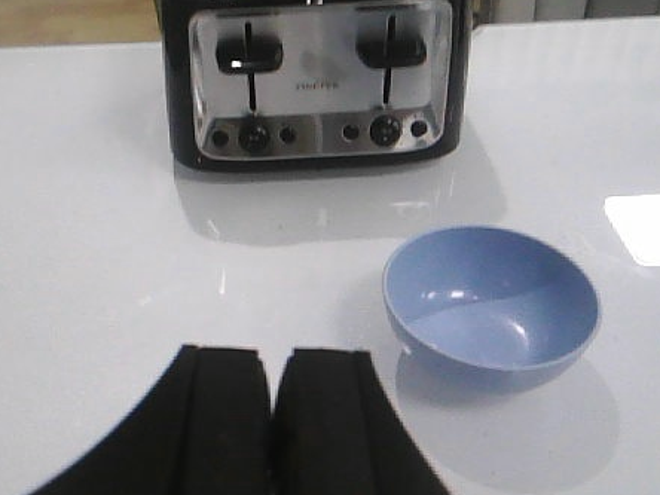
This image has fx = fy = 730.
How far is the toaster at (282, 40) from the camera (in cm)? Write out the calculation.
Physical size ~ 25.3 cm
Edge pixels: (164, 40), (468, 40)
Apparent size = 468 - 164 = 304 px
Depth = focal length * physical size / apparent size = 730 * 25.3 / 304 = 60.8 cm
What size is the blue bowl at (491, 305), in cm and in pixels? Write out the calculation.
Physical size ~ 13.1 cm
Edge pixels: (387, 307), (598, 307)
Apparent size = 598 - 387 = 211 px
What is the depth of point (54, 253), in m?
0.60
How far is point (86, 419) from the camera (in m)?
0.47
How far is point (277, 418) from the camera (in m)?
0.10
